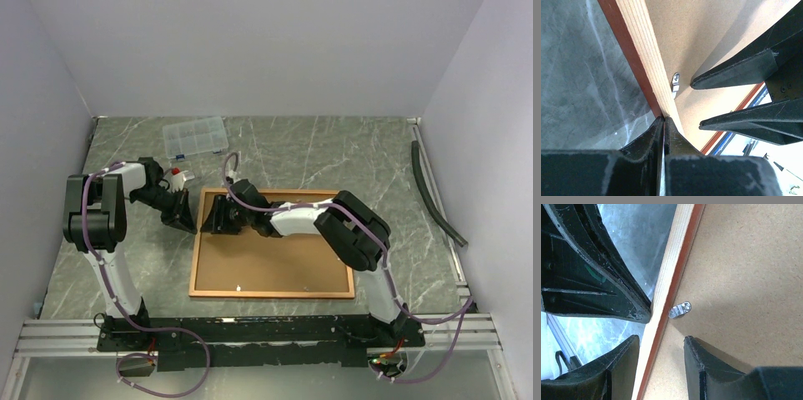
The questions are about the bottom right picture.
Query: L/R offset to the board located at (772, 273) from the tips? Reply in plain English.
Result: To be in line with the board located at (772, 273), the fingertips should slide 5.8 cm right.
